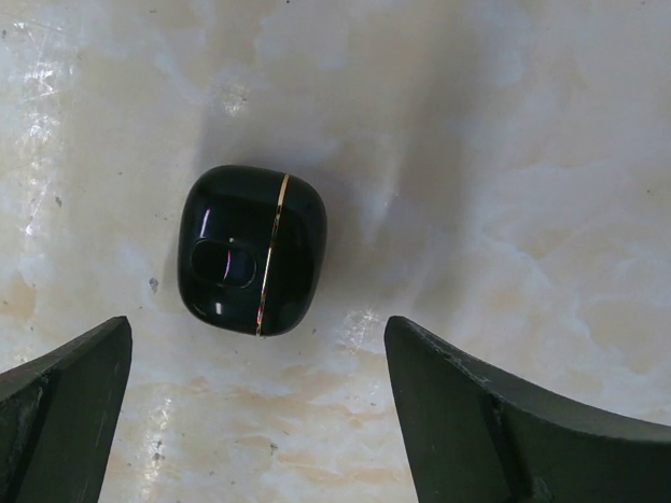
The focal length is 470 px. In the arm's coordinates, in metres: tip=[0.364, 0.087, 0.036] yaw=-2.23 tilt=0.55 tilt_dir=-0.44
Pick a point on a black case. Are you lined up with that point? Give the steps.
Black case: at (252, 251)
Going straight down, the gripper lands at: (258, 325)
Error right in the image ≈ -0.001 m
Error up in the image ≈ 0.027 m
Image right, in the arm's axes = (cos(yaw), sin(yaw)) = (cos(-2.23), sin(-2.23)) = (-0.612, -0.790)
Image up, in the arm's axes = (-sin(yaw), cos(yaw)) = (0.790, -0.612)
Move = error right × image right + error up × image up = -0.001 × (-0.612, -0.790) + 0.027 × (0.790, -0.612) = (0.022, -0.016) m
Target = tip + move = (0.364, 0.087) + (0.022, -0.016) = (0.386, 0.071) m
Distance to move = √(0.022² + (-0.016)²) = 0.027 m
Lined up (within 0.02 m)? 0.027 ≥ 0.02, so no
